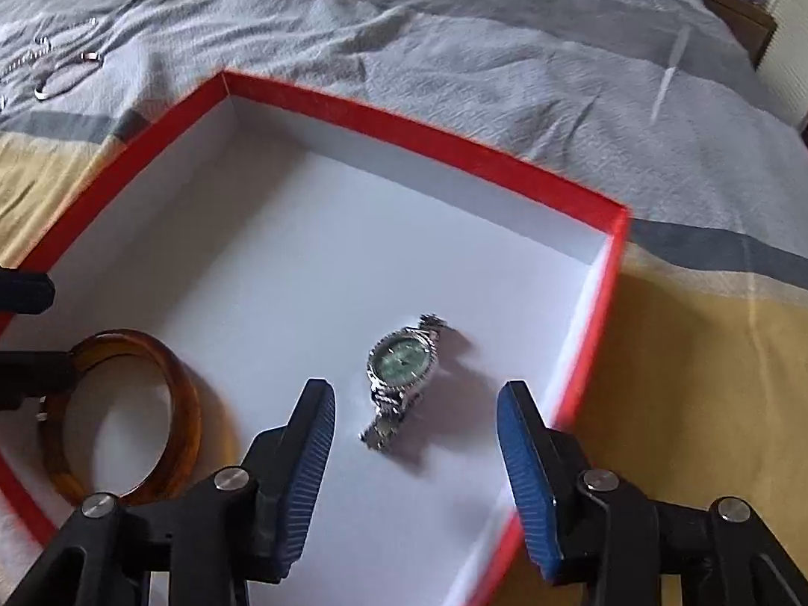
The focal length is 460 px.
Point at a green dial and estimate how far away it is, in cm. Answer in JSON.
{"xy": [401, 362], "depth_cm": 15.0}
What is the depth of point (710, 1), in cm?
107.3
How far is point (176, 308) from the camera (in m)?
0.172
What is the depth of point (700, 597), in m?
0.048
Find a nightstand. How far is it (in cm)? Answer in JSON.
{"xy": [735, 12], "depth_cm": 106.4}
